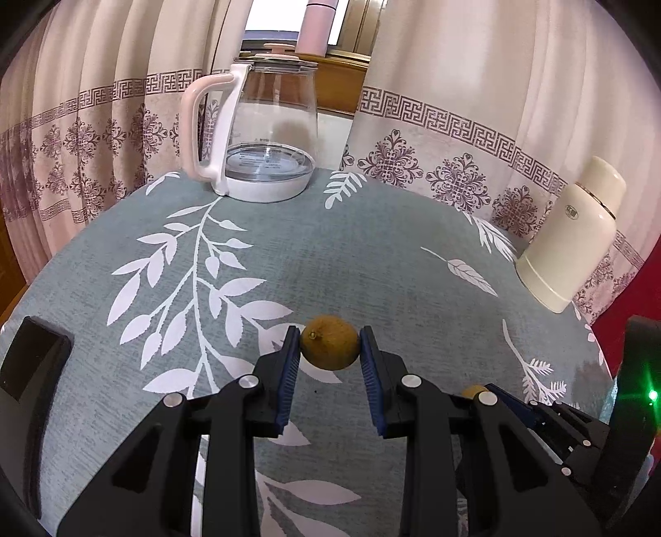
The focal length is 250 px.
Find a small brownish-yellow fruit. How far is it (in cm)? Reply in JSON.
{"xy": [329, 349], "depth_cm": 11.1}
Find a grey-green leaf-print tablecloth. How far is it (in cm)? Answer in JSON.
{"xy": [372, 256], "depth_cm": 26.4}
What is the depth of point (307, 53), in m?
0.371
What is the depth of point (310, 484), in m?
0.102
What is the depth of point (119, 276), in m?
0.165
